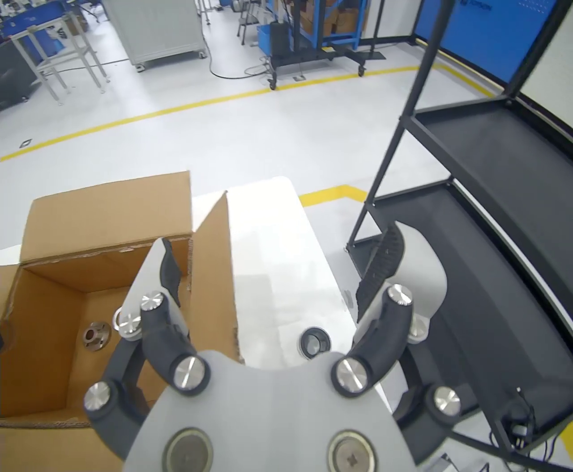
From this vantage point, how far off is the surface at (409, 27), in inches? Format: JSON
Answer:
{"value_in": 95.3}
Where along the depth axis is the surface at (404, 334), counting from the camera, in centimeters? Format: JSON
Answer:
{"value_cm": 7.0}
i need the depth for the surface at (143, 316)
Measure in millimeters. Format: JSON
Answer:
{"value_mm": 75}
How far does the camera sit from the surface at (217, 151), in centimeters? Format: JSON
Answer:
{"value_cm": 163.2}
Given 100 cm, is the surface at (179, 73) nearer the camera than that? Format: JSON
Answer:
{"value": false}
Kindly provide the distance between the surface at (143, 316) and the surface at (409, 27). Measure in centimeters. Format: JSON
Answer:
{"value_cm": 386.1}
